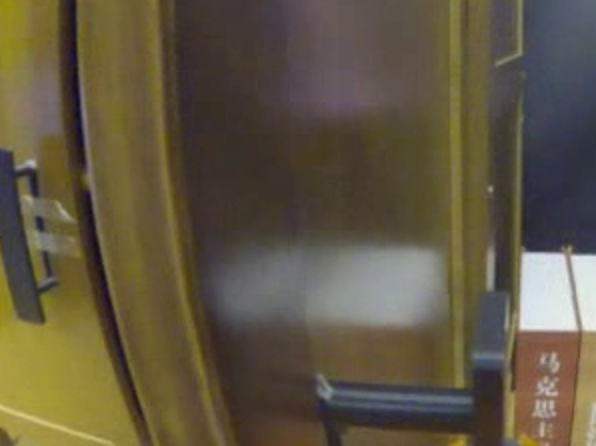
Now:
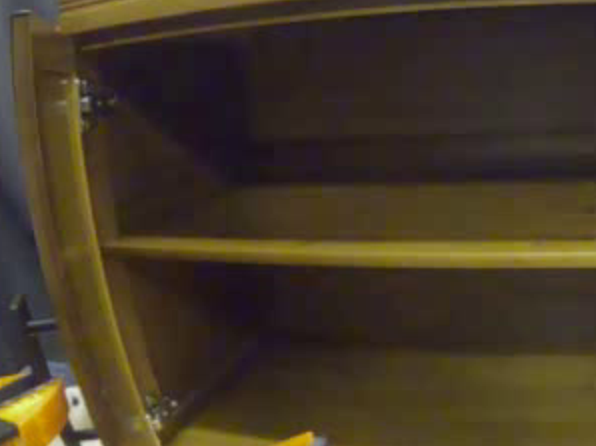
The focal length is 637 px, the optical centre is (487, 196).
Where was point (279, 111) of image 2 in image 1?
hidden
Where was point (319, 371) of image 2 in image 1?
hidden
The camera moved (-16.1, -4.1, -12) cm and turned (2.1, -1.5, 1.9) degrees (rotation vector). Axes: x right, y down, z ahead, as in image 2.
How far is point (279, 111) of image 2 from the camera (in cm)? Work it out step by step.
Match in image 1: hidden, so can't triangulate
Estimated depth ≈ 81.6 cm
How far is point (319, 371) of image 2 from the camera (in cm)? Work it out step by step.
Match in image 1: hidden, so can't triangulate
Estimated depth ≈ 81.9 cm
